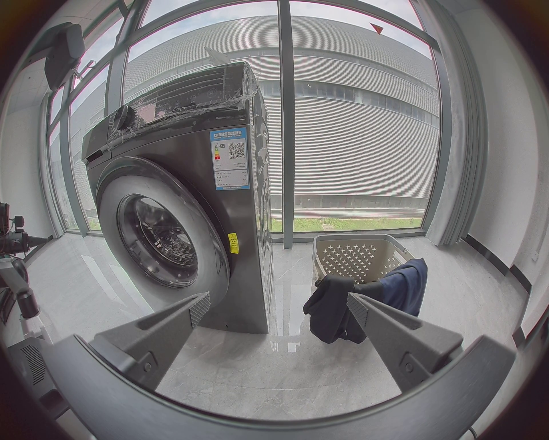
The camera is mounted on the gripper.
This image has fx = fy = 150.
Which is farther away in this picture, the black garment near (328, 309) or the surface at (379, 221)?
Probably the surface at (379, 221).

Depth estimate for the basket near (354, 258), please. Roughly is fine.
630 mm, roughly.

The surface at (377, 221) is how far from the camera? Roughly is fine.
Maybe 1195 mm.

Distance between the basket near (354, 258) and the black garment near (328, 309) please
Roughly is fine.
Looks like 352 mm.

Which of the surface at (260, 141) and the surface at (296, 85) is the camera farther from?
The surface at (296, 85).

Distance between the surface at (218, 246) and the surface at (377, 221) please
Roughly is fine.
About 1389 mm apart.

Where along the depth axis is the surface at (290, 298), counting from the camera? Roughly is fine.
Around 709 mm.

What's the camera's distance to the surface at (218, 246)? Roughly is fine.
276 mm.

